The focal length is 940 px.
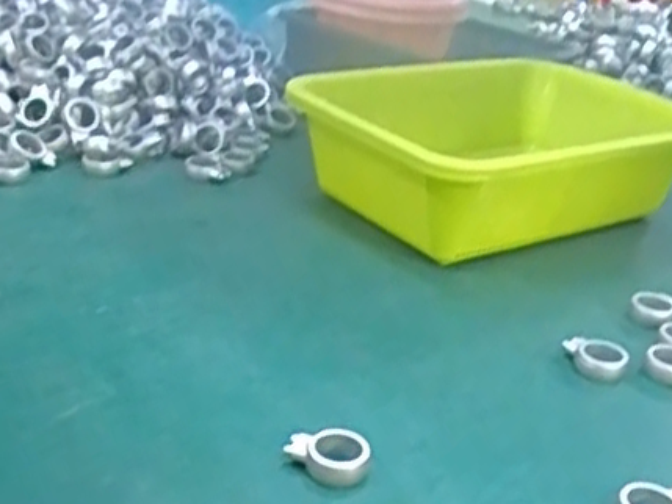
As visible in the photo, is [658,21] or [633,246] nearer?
[633,246]

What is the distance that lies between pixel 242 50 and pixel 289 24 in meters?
0.071

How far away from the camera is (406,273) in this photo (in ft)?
1.880

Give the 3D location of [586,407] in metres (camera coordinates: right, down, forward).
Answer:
(0.121, 0.075, 0.455)

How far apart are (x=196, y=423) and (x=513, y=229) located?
265 millimetres

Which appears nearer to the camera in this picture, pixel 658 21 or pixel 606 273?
pixel 606 273

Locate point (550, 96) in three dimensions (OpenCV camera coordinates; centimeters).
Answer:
(17.1, -12.4, 74.8)

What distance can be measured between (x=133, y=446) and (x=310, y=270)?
0.629ft

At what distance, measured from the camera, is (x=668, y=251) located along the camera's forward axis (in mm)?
630

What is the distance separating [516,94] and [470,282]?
9.10 inches

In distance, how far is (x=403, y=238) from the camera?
586mm

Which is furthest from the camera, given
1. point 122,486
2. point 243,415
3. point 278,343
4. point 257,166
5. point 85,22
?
point 85,22

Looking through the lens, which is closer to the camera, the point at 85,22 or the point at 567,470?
the point at 567,470

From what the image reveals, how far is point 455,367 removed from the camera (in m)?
0.477

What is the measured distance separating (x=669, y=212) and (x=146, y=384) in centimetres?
42.7

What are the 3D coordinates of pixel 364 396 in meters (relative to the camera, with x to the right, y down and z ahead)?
(0.013, 0.068, 0.445)

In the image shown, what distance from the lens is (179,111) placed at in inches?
29.92

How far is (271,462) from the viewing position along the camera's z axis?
38.3cm

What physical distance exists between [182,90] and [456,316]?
355 millimetres

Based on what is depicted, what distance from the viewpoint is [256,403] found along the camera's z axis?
0.422 meters

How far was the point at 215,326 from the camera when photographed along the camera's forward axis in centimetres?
48.6

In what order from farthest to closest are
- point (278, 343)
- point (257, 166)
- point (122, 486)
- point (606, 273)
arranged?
point (257, 166) → point (606, 273) → point (278, 343) → point (122, 486)

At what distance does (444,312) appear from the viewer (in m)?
0.532
